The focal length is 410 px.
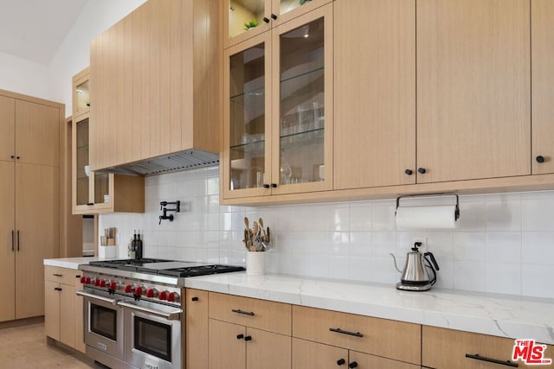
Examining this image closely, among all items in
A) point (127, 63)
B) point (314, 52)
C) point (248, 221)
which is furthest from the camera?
point (127, 63)

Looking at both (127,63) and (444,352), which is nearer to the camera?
(444,352)

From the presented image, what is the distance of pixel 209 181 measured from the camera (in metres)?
3.24

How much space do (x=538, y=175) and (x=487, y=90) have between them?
0.38 m

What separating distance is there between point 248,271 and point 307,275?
38 cm

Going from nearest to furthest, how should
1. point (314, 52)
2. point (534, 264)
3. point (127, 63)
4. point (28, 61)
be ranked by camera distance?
point (534, 264) < point (314, 52) < point (127, 63) < point (28, 61)

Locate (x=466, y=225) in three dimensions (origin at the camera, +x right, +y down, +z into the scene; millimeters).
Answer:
(906, 195, 1966)

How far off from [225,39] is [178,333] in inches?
75.1

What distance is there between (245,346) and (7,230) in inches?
152

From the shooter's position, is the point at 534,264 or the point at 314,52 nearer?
the point at 534,264

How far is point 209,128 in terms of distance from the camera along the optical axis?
270 cm

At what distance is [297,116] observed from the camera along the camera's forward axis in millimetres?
2318

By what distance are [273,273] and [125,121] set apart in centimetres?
169

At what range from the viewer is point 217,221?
315cm

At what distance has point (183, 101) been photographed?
2715 millimetres

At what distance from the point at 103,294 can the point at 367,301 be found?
2.32 metres

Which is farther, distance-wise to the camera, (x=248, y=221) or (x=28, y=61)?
(x=28, y=61)

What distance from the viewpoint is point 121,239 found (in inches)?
163

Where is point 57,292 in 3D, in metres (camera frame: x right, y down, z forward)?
(-2.04, 1.00, 3.81)

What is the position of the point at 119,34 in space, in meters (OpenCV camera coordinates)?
(-1.29, -1.23, 3.36)

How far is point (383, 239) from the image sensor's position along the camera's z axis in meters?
2.23

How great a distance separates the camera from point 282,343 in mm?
1951

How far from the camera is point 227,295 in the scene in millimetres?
2229
